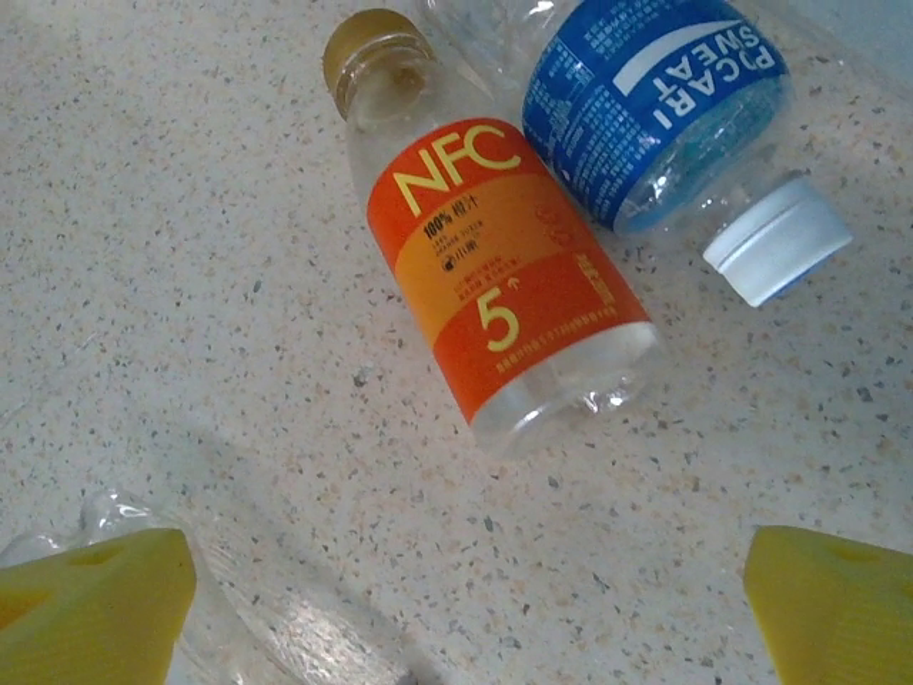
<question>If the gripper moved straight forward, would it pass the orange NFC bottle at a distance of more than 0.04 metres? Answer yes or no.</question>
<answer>No</answer>
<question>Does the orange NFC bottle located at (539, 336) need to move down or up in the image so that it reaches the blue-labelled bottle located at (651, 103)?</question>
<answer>up</answer>
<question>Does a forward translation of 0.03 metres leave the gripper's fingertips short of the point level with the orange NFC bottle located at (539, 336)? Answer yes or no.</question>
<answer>Yes</answer>
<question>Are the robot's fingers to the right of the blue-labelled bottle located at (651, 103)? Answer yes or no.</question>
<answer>No</answer>
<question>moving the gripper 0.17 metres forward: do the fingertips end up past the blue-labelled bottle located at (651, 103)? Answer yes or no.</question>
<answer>Yes</answer>
